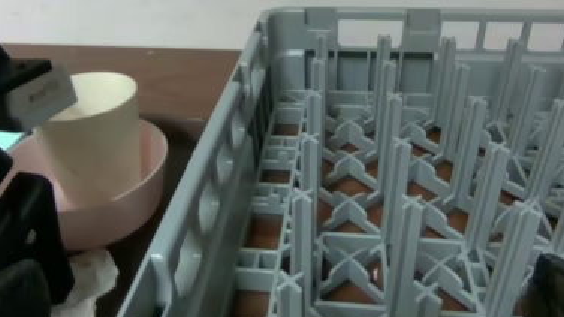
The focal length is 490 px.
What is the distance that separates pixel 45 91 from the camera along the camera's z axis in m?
0.237

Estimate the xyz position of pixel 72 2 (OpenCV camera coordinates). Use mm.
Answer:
(-272, -203, 614)

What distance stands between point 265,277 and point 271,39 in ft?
0.727

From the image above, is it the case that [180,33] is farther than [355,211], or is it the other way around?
[180,33]

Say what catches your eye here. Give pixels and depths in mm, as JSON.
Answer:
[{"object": "cream cup", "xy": [92, 126], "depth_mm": 303}]

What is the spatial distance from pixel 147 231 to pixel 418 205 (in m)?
0.195

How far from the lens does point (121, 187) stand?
347 mm

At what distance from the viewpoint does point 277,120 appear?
44.7cm

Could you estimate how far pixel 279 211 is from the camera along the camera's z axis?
34.6 centimetres

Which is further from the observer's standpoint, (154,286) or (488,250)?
(488,250)

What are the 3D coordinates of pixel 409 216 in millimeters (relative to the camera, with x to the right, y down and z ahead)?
(61, 27, 235)

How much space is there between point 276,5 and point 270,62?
176mm

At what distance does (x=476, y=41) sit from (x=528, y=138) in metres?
0.099

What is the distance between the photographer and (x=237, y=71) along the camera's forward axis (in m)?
0.328

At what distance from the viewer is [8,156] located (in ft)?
0.693

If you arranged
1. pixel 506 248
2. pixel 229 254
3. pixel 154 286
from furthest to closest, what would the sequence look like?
pixel 229 254
pixel 506 248
pixel 154 286

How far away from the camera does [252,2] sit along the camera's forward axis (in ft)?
1.895

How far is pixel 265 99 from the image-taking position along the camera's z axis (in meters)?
0.407
